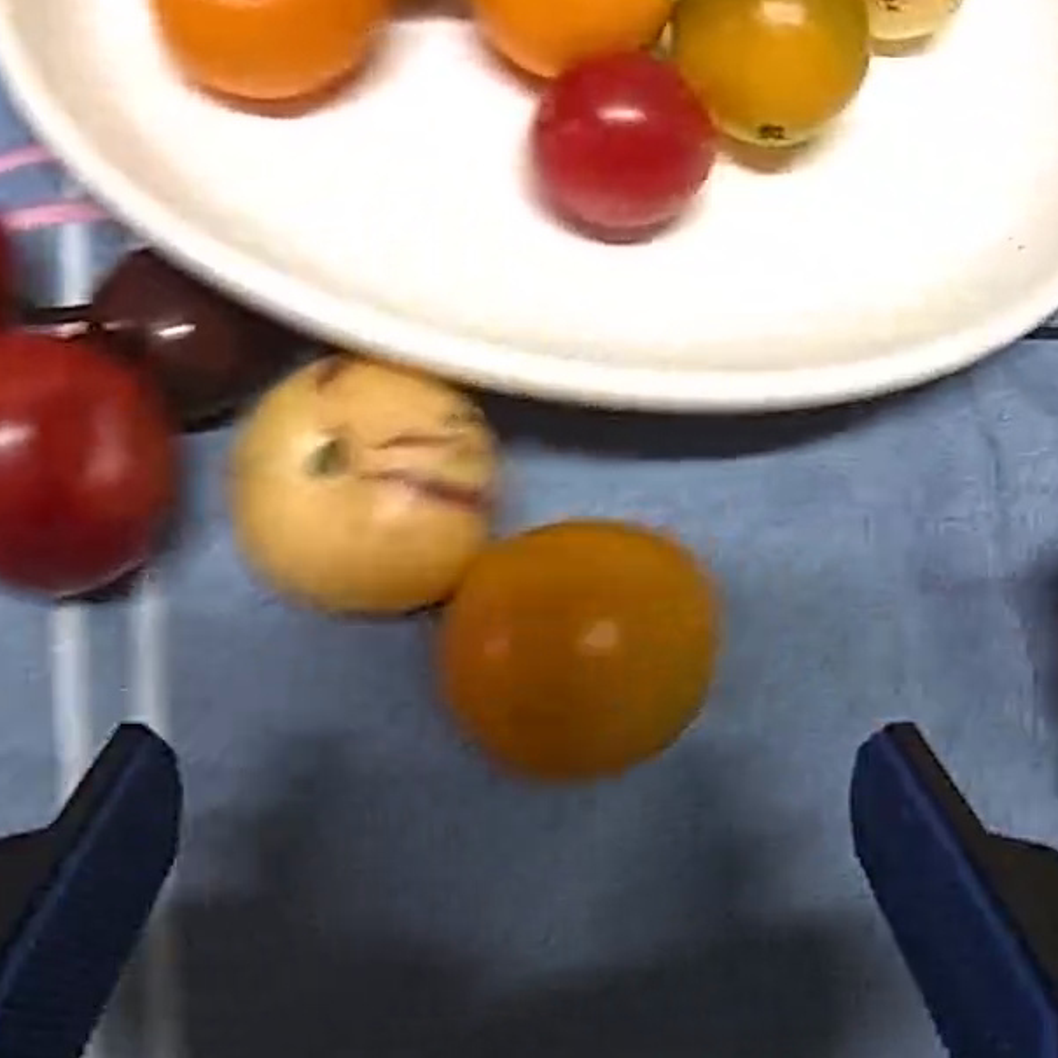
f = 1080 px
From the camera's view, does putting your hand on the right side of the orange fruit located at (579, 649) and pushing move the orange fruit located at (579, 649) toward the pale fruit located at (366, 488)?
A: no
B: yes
B

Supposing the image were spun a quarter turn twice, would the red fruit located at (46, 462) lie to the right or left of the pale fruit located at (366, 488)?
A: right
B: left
A

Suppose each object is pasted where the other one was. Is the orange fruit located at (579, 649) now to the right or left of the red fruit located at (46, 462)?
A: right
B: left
B

